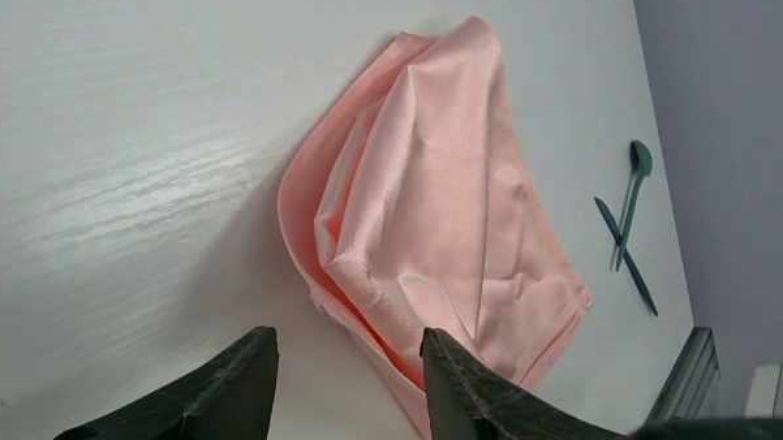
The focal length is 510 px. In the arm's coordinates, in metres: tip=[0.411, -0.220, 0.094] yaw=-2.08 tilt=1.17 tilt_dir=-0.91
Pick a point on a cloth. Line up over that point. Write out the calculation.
Cloth: at (413, 224)
Where the gripper would land: (215, 339)
Offset right in the image ≈ 0.119 m
Offset up in the image ≈ 0.066 m
Image right, in the arm's axes = (cos(yaw), sin(yaw)) = (cos(-2.08), sin(-2.08)) = (-0.487, -0.873)
Image up, in the arm's axes = (-sin(yaw), cos(yaw)) = (0.873, -0.487)
Move = offset right * image right + offset up * image up = 0.119 * (-0.487, -0.873) + 0.066 * (0.873, -0.487) = (0.000, -0.136) m
Goal = tip + move = (0.411, -0.220) + (0.000, -0.136) = (0.411, -0.356) m
Distance to move = sqrt(0.000^2 + (-0.136)^2) = 0.136 m
Lined up already (within 0.02 m)? 0.136 >= 0.02, so no
